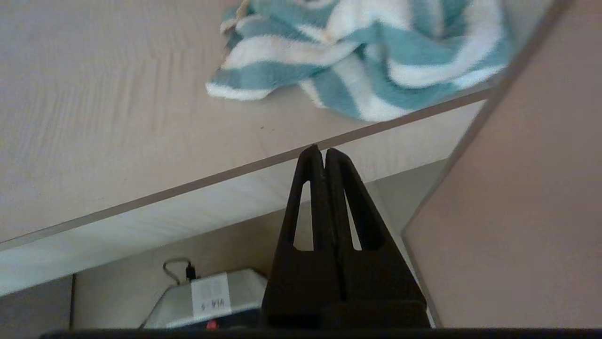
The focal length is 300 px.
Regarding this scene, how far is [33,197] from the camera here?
0.355 meters

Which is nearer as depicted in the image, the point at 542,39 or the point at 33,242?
the point at 542,39

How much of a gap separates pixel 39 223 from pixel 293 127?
308 millimetres

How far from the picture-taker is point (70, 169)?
36.3 centimetres

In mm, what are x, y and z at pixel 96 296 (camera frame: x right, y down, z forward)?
(-700, 432, 1022)

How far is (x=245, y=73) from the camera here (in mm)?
343

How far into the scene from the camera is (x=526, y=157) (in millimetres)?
339

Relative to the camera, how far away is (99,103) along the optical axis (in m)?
0.399

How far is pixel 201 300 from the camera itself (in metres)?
0.859

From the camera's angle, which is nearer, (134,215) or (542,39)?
(542,39)

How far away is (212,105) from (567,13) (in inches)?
13.80

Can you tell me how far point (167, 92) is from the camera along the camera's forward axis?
387mm

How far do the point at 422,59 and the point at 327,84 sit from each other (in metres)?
0.108

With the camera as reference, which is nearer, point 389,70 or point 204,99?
point 389,70

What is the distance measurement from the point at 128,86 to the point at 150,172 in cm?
14.3

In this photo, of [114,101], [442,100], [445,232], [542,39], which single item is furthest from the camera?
[445,232]

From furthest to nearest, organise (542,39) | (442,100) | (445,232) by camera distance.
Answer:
(445,232) → (442,100) → (542,39)

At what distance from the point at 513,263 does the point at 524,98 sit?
254 mm

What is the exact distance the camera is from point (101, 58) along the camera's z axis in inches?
17.11

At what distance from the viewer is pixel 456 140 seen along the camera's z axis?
1.362 feet

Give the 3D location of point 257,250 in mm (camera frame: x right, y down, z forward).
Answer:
(-146, 266, 999)

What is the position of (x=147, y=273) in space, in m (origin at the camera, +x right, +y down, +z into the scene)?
(-0.521, 0.351, 1.020)

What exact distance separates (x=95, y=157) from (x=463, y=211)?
22.46 inches
